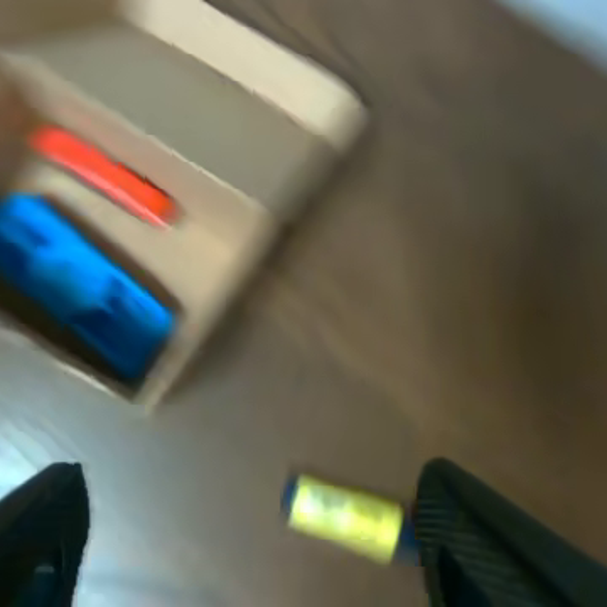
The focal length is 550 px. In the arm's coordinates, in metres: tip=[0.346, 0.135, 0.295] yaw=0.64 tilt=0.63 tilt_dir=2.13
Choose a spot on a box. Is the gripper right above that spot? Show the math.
Box: at (225, 118)
Where the gripper would land: (227, 433)
Offset right in the picture ≈ -0.005 m
Offset up in the picture ≈ 0.212 m
Picture right, in the arm's axes = (cos(yaw), sin(yaw)) = (cos(0.64), sin(0.64)) = (0.802, 0.597)
Picture up, in the arm's axes = (-sin(yaw), cos(yaw)) = (-0.597, 0.802)
Move = offset right · picture right + offset up · picture up = -0.005 · (0.802, 0.597) + 0.212 · (-0.597, 0.802) = (-0.131, 0.167) m
Target = tip + move = (0.346, 0.135) + (-0.131, 0.167) = (0.215, 0.302) m
Length of the move = √((-0.131)² + 0.167²) = 0.212 m
Lined up (within 0.02 m)? 0.212 ≥ 0.02, so no
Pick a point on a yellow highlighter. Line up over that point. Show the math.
Yellow highlighter: at (341, 515)
Where the gripper would land: (227, 433)
Offset right in the picture ≈ 0.079 m
Offset up in the picture ≈ -0.054 m
Picture right, in the arm's axes = (cos(yaw), sin(yaw)) = (cos(0.64), sin(0.64)) = (0.802, 0.597)
Picture up, in the arm's axes = (-sin(yaw), cos(yaw)) = (-0.597, 0.802)
Move = offset right · picture right + offset up · picture up = 0.079 · (0.802, 0.597) + (-0.054) · (-0.597, 0.802) = (0.096, 0.004) m
Target = tip + move = (0.346, 0.135) + (0.096, 0.004) = (0.442, 0.139) m
Length of the move = √(0.096² + 0.004²) = 0.096 m
Lined up to begin with (within 0.02 m)? 0.096 ≥ 0.02, so no
